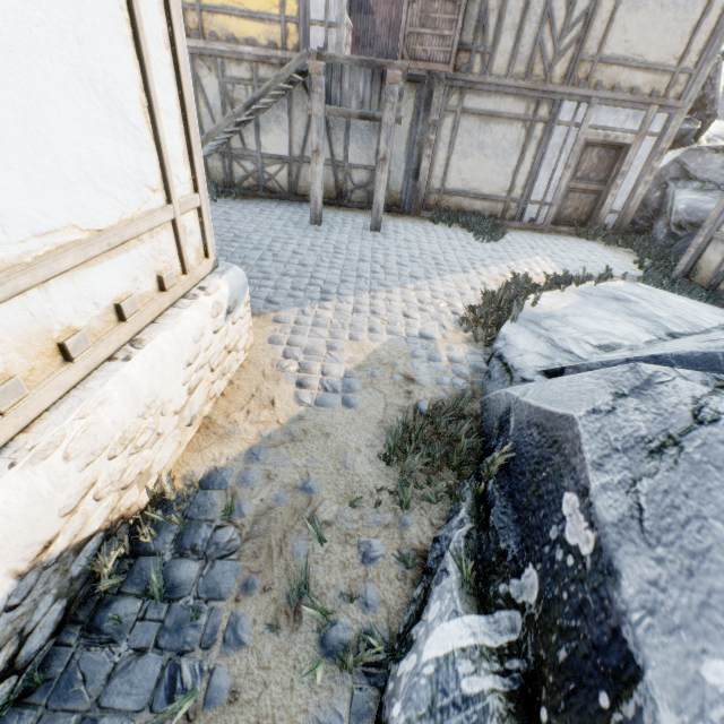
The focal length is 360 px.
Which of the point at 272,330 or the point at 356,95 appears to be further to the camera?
the point at 356,95

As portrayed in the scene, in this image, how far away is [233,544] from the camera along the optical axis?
2469mm

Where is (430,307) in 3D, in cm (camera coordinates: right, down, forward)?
(106, -85, 560)

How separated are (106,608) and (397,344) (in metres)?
3.61

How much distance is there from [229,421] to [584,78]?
10.4m

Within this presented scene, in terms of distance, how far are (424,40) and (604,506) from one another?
9.45 m

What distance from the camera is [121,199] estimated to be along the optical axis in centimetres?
232

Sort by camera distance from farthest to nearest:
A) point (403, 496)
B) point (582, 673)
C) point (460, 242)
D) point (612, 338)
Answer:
point (460, 242) → point (612, 338) → point (403, 496) → point (582, 673)

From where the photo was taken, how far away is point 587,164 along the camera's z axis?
29.8 ft

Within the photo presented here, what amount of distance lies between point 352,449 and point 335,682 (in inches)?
62.6

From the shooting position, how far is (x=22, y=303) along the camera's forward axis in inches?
70.4

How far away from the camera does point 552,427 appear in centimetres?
245

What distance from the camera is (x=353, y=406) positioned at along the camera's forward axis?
12.0 ft

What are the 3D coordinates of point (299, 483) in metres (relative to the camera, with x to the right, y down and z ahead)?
(-0.50, 0.97, 2.90)

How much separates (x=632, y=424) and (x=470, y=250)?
6611mm

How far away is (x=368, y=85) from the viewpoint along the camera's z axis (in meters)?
6.83

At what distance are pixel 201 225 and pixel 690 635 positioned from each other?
3.98m

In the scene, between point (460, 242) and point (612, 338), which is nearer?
point (612, 338)

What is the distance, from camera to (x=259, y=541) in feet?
8.22

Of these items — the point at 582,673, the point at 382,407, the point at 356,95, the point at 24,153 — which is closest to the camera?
the point at 582,673

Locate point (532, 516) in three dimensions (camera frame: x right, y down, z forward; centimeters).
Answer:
(109, 99, 232)

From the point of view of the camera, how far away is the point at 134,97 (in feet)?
7.51

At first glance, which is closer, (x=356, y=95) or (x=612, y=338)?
(x=612, y=338)
